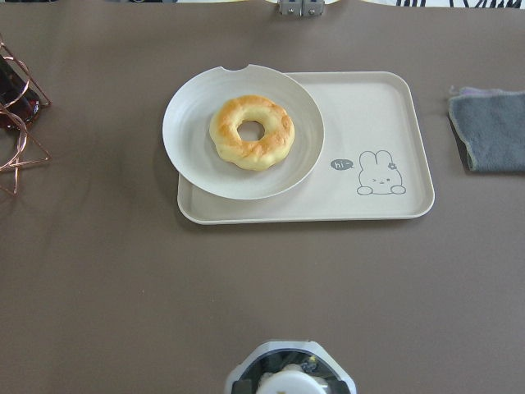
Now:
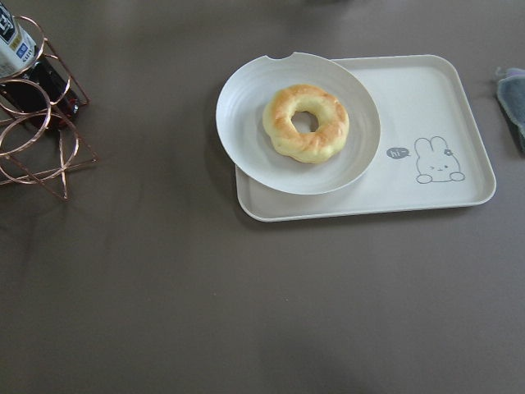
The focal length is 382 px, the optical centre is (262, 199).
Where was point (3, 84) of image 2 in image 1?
out of view
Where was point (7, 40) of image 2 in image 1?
out of view
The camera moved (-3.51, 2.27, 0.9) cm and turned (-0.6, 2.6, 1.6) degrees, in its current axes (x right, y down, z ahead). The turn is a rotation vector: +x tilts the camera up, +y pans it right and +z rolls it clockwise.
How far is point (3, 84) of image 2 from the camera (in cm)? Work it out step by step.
Same point in image 1: out of view, so can't triangulate
Estimated depth ≈ 40.0 cm
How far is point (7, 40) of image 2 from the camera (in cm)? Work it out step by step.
Same point in image 1: out of view, so can't triangulate
Estimated depth ≈ 37.3 cm
